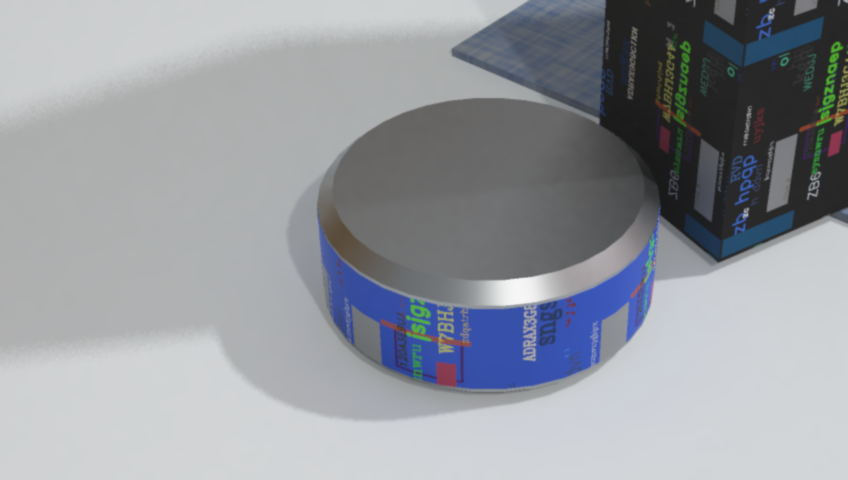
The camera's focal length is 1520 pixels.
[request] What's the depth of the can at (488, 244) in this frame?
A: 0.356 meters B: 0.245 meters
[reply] A
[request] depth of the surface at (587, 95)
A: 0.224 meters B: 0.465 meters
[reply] B
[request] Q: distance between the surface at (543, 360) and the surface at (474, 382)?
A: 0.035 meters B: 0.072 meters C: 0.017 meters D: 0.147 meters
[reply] C
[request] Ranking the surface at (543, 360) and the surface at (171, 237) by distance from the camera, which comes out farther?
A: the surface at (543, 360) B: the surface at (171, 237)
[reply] B
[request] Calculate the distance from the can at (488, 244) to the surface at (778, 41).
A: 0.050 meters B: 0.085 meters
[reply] B
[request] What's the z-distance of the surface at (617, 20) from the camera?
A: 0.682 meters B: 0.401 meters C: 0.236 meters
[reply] B
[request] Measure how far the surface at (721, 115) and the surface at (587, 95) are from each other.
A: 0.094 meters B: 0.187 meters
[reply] A
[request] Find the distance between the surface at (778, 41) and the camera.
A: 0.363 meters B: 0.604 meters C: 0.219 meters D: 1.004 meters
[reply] A
